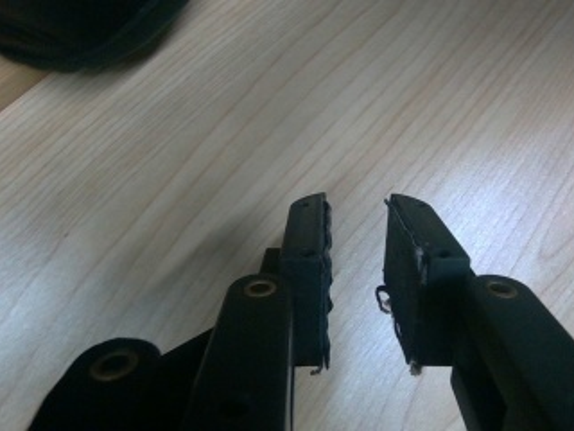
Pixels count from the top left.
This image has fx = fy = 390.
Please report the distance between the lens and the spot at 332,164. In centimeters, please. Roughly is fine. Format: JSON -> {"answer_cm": 14}
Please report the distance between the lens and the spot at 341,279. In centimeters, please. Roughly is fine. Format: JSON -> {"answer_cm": 14}
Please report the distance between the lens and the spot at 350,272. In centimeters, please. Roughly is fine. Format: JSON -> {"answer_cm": 14}
